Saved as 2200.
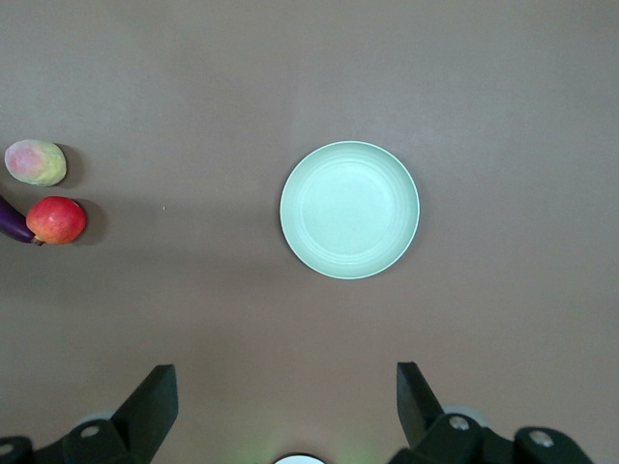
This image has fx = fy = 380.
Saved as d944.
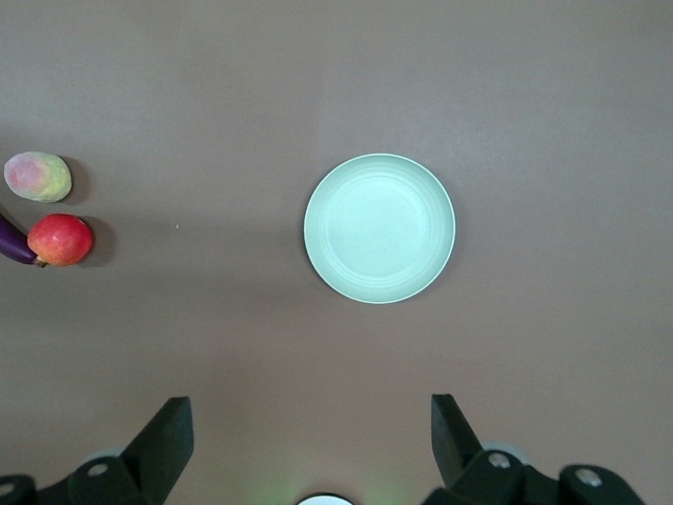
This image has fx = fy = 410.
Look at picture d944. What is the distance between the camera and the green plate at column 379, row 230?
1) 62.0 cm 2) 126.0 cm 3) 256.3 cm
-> 1
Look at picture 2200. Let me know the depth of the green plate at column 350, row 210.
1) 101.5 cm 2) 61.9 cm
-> 2
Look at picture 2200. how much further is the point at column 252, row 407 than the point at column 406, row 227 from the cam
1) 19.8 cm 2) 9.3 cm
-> 2
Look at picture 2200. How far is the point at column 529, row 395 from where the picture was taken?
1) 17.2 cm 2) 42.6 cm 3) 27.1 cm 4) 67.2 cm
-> 4
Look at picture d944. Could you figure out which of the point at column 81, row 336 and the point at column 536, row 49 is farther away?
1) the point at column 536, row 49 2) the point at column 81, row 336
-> 2
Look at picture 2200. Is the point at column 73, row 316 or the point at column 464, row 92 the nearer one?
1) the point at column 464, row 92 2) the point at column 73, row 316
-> 1
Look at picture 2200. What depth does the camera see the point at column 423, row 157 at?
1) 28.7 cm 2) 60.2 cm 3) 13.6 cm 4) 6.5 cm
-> 2
